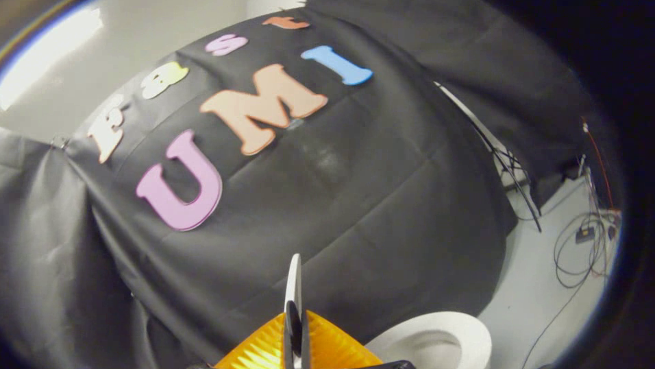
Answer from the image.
Q1. Judging from the image, how far is the surface at x=408, y=282 from the surface at x=374, y=101? Reply in plain English.
A1. approx 58.0 cm

Q2. From the camera's point of view, which is nearer: the surface at x=374, y=101 or the surface at x=188, y=203? Reply in plain English.
A2. The closer one is the surface at x=188, y=203.

Q3. Find the real distance, not the image one, between the surface at x=447, y=108 and the surface at x=320, y=171. Reply in plain English.
A3. Roughly 52.8 cm.

Q4. Find the depth of the surface at x=387, y=219. Reply in plain English.
A4. The surface at x=387, y=219 sits about 51.9 cm away.

Q5. Quick one: depth of the surface at x=324, y=251? Reply in plain English.
A5. The depth is 48.8 cm.

Q6. I'd like the distance from the camera to the surface at x=320, y=171. Reply in plain English.
A6. Its depth is about 53.8 cm.

Q7. Please report how much more distance separates the camera from the surface at x=447, y=108 than from the surface at x=408, y=282. Reply in plain English.
A7. 15.9 cm more distance.

Q8. Taking depth into account, what's the distance between the surface at x=188, y=203 and the surface at x=387, y=219? Reply in plain English.
A8. About 51.1 cm.

